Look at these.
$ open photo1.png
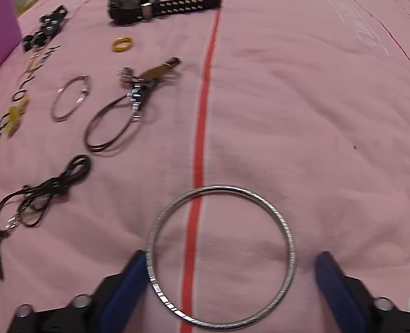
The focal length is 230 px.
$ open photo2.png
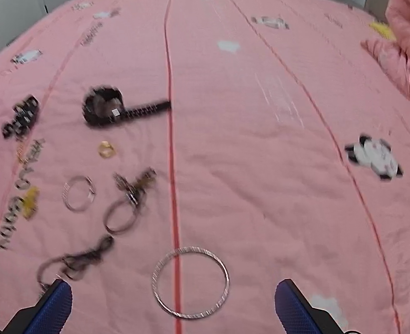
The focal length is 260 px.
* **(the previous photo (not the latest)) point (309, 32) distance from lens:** 19 centimetres
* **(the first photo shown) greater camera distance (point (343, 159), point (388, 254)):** point (343, 159)
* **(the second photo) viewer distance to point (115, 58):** 52 centimetres
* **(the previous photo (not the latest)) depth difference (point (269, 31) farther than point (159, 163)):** 6 centimetres
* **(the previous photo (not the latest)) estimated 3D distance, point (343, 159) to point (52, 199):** 18 centimetres
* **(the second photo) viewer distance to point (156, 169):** 31 centimetres
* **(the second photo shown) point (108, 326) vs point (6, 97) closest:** point (108, 326)
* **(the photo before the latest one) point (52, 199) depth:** 12 centimetres
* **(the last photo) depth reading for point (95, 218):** 26 centimetres
